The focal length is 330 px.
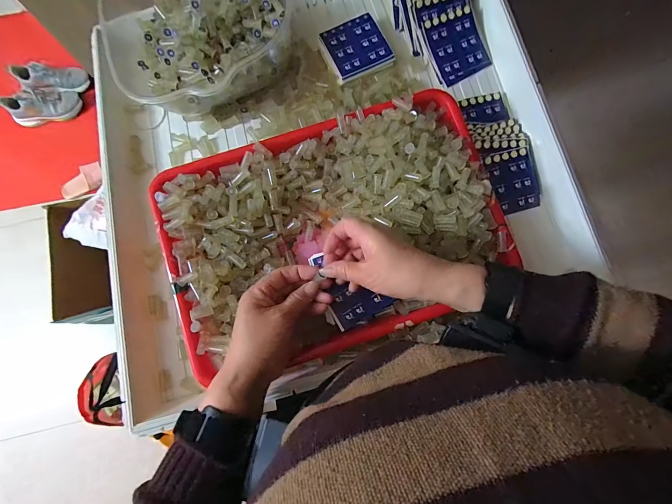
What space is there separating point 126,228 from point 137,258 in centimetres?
4.1

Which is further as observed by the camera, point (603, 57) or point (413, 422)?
point (603, 57)

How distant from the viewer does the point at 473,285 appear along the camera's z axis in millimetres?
286

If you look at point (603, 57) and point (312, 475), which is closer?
point (312, 475)

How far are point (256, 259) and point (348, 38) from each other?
33.2cm

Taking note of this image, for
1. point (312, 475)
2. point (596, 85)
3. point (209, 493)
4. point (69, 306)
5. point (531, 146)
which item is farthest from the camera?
point (69, 306)

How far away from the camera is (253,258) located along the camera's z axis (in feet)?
1.275

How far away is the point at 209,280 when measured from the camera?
373 millimetres

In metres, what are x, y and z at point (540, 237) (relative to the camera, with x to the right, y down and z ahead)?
(0.284, -0.020, 0.453)

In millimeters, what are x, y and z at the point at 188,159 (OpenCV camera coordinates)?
(-202, -127, 449)

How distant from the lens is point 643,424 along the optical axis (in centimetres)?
16.7

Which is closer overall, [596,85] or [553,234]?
[553,234]

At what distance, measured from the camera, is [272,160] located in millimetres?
398

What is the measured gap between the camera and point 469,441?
167mm

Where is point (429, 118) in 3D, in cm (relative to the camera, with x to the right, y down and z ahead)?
(11.1, -15.9, 38.9)

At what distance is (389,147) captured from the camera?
38.8cm

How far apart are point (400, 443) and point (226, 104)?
0.459 meters

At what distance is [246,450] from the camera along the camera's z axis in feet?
0.927

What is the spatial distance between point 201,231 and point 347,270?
0.187m

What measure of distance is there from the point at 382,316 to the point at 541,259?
253mm

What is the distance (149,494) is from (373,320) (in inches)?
9.92

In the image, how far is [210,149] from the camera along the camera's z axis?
1.476ft

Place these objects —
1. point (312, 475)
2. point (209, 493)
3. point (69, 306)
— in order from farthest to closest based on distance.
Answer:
point (69, 306) → point (209, 493) → point (312, 475)
